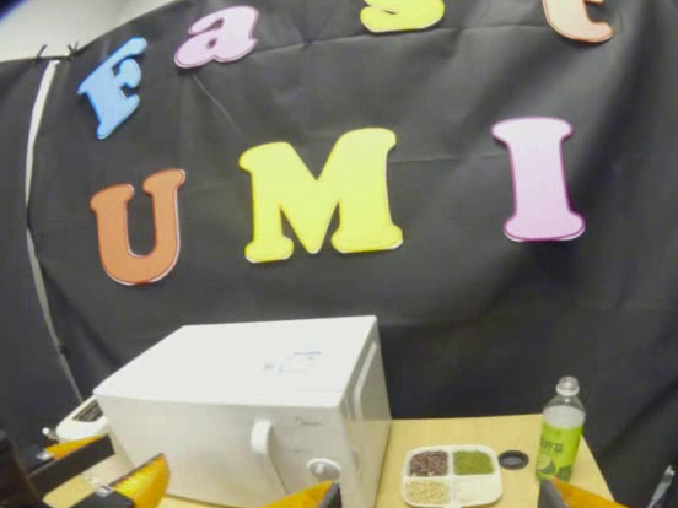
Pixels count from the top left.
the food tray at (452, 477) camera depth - 19.7 inches
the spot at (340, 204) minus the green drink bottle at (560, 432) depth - 17.7 inches
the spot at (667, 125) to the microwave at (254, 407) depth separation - 6.7 inches
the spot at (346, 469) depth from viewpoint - 16.7 inches
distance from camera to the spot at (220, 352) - 24.9 inches
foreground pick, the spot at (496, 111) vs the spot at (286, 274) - The spot at (496, 111)
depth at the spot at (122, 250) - 38.0 inches
